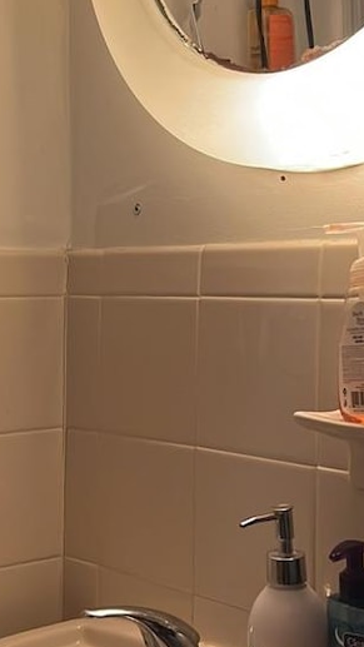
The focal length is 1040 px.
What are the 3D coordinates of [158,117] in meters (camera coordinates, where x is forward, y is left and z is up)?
(1.15, 0.03, 0.22)

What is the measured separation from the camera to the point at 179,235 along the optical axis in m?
1.16

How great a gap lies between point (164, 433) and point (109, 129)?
37 cm

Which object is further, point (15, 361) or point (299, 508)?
point (15, 361)

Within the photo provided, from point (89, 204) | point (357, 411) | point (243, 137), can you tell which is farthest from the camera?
point (89, 204)

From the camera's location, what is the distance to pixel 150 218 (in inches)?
47.1

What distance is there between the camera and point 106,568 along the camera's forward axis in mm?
1233

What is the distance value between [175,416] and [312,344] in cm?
20

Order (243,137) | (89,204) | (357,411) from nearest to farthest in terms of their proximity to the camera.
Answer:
1. (357,411)
2. (243,137)
3. (89,204)

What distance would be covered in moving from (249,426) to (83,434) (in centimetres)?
27

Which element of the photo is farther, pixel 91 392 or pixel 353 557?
pixel 91 392

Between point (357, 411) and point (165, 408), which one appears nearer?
point (357, 411)

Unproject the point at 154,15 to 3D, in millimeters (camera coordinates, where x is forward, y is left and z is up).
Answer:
(1158, 31, 337)

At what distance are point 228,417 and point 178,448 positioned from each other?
85 mm

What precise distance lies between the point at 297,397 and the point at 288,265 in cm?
13

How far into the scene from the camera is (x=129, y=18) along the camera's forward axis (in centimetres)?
118

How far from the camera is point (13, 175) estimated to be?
1.25 m

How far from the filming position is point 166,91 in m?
1.14

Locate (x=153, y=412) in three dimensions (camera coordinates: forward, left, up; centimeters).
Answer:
(118, 3, -10)

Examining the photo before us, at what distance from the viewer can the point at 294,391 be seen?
104cm

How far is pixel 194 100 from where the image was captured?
1109 millimetres

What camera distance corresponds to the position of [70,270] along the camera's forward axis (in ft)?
4.20

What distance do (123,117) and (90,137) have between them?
6cm
